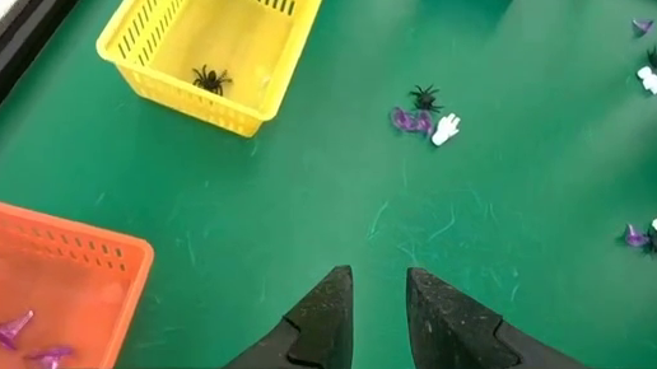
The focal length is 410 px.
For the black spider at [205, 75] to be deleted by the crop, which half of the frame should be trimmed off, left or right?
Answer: left
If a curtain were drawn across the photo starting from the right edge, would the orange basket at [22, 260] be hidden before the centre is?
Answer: no
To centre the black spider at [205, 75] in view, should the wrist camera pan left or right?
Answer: left
